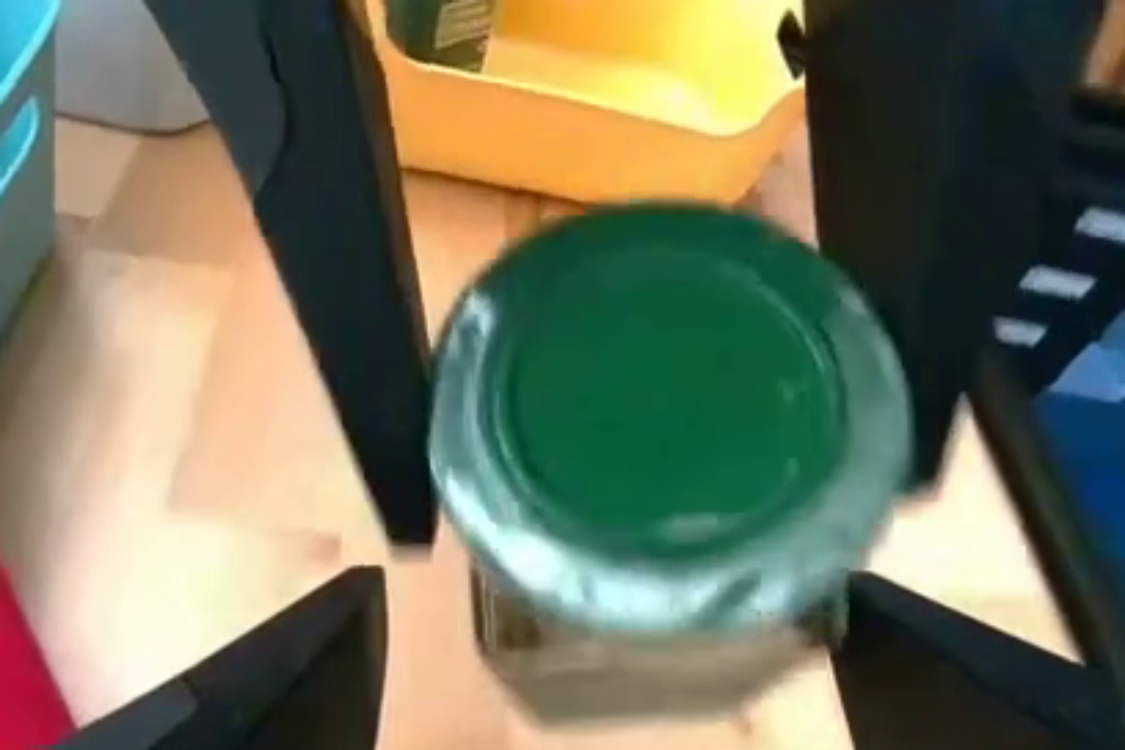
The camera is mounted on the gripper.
The real width of the dark green lid is roughly 4 cm.
The depth at the dark green lid is 8 cm.
